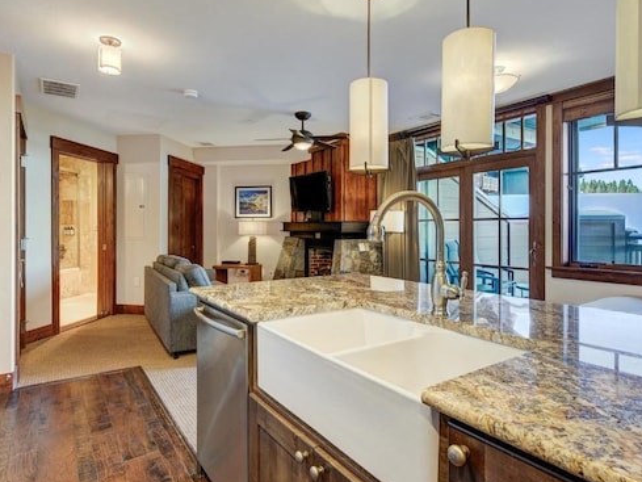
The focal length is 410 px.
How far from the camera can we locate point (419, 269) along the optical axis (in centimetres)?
546

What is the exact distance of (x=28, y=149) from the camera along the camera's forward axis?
4175mm

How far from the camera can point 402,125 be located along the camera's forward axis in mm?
5231

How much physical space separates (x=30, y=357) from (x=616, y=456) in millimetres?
4513

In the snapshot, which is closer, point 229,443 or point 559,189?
point 229,443

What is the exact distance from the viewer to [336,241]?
19.5 feet

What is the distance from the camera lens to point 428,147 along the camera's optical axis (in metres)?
5.44

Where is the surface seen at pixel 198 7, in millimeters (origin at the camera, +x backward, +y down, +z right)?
(-2399, -1380, -723)

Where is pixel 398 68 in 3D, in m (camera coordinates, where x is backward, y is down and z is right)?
(-3.39, -1.42, 0.64)

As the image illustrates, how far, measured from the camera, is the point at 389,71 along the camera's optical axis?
344cm

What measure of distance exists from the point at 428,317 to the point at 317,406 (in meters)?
0.50

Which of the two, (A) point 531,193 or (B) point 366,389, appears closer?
(B) point 366,389

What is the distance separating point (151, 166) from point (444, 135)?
4895 mm

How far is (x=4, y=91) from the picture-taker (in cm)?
287

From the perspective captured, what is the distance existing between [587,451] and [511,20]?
2.77 m

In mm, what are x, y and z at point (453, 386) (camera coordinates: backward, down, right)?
(-802, 284, 258)

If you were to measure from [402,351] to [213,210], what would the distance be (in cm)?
606

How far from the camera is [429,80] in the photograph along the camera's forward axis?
12.0ft

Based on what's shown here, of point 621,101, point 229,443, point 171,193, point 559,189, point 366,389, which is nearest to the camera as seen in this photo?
point 366,389

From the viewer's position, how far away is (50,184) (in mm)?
4525

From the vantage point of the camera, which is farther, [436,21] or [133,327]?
[133,327]

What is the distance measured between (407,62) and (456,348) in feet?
8.69

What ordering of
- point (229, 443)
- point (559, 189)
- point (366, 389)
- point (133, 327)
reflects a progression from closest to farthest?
point (366, 389), point (229, 443), point (559, 189), point (133, 327)
